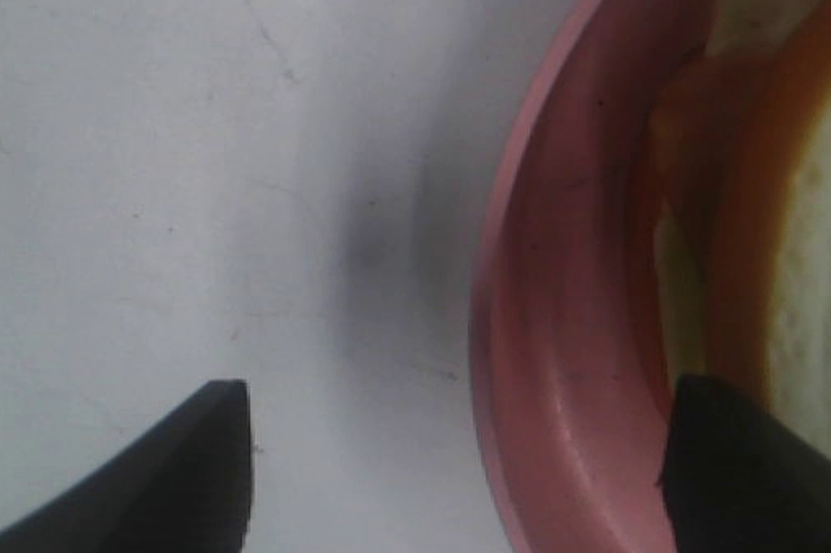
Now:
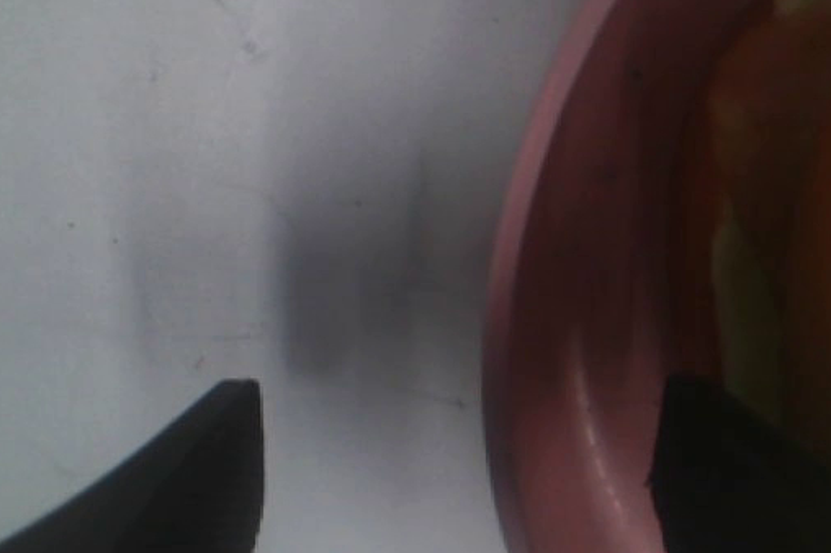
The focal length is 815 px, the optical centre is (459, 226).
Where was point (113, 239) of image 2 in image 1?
[169, 228]
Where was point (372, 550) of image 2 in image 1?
[374, 503]
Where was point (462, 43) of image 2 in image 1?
[459, 75]
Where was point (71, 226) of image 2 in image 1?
[135, 217]
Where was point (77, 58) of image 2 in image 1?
[149, 79]
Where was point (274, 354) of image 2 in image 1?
[297, 329]
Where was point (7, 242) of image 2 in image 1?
[82, 229]
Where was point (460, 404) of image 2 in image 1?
[452, 377]
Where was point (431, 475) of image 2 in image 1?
[426, 438]
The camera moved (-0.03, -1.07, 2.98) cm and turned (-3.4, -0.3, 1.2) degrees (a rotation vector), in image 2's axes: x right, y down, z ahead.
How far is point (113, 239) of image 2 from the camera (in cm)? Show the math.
Same point in image 1: (169, 228)
Lens distortion: small
Corrected for the turn = (169, 228) rotated by (3.4, 0.3, -1.2) degrees = (173, 186)
Shift in x = 173 − 113 = 60 px
Pixels from centre = 173 − 459 = -286 px
Depth = (focal length × move right − pixels from centre × move ahead) / shift = (815 × (-0.03) − (-286) × 2.98) / 60 = (-24.45 − (-852.28)) / 60 = 827.83 / 60 = 13.8 cm
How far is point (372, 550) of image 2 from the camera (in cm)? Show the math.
Same point in image 1: (374, 503)
Lens distortion: small
Corrected for the turn = (374, 503) rotated by (3.4, 0.3, -1.2) degrees = (385, 452)
Shift in y = 452 − 550 = -98 px
Pixels from centre = 452 − 226 = 226 px
Depth = (focal length × move down − pixels from centre × move ahead) / shift = (815 × (-1.07) − 226 × 2.98) / (-98) = (-872.05 − 673.48) / (-98) = -1545.53 / (-98) = 15.8 cm
